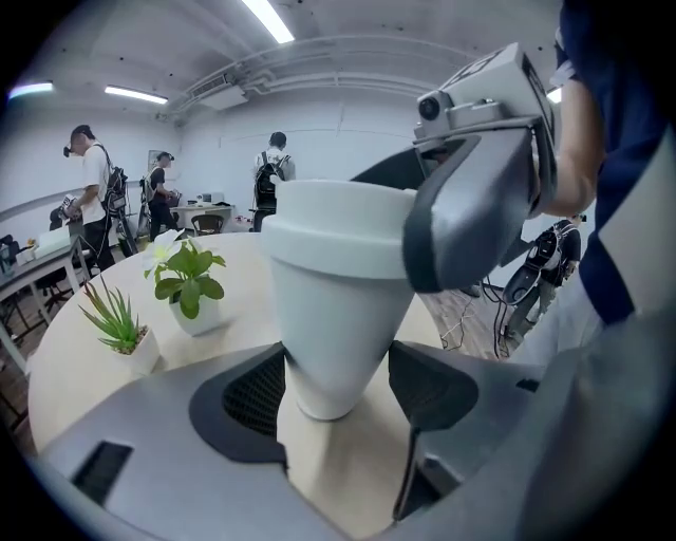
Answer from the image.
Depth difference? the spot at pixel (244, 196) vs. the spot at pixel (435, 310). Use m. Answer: 0.89 m
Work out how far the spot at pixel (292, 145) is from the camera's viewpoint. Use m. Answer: 2.32 m
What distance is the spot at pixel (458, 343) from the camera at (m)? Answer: 1.33 m
